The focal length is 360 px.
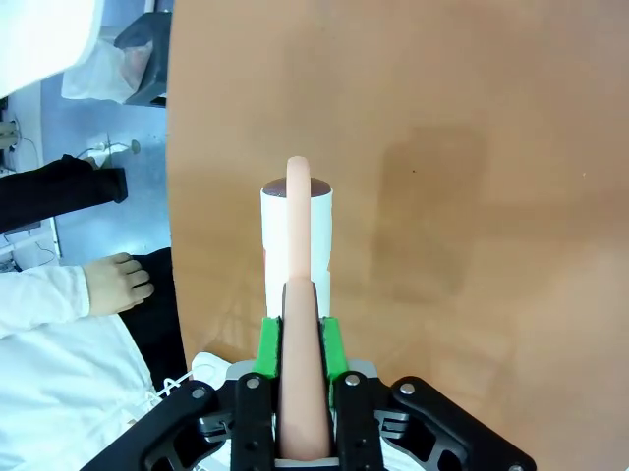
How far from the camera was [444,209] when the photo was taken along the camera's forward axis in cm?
24.7

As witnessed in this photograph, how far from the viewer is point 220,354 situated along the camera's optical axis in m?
0.438

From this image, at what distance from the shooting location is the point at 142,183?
4.797 feet

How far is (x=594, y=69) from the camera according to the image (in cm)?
16.1

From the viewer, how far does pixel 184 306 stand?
446mm

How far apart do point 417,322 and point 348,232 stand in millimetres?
96

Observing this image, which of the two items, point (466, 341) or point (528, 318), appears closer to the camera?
point (528, 318)

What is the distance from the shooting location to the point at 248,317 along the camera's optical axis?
39.1 cm

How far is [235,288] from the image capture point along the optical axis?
0.386 m

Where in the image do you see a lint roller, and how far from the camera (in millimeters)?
(296, 236), 160 millimeters

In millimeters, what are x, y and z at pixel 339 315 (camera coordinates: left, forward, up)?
(-23, 326, -68)

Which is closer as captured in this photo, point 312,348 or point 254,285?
point 312,348

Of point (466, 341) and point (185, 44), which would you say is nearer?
point (466, 341)

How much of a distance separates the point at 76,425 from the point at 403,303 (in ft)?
1.712

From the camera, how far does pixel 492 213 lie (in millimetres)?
230

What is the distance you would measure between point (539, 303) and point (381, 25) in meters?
0.237

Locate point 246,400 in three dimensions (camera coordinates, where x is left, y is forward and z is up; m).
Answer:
(0.020, 0.095, -0.046)

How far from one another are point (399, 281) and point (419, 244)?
3.7 centimetres
